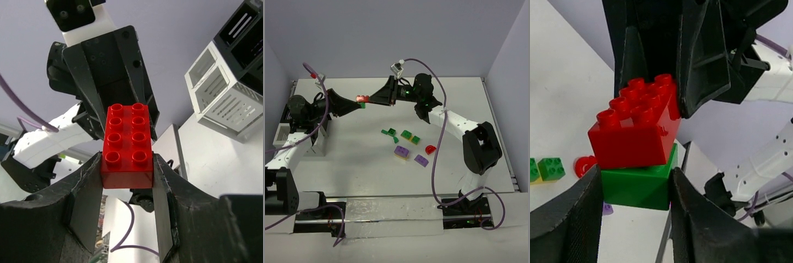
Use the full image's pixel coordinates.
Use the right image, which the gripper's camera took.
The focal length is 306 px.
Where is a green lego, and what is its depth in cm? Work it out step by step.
Pixel: (637, 183)
Endpoints: (603, 169), (668, 176)
Size in pixels = sqrt((668 - 603)^2 + (176 - 169)^2) = 65 px
Actual size: about 2.9 cm
Distance from the camera = focal length * actual size / size in pixels = 306 * 2.9 / 65 = 13.7 cm
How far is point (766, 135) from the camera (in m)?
0.885
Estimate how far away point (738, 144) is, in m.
0.920
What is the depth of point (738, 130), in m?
0.896
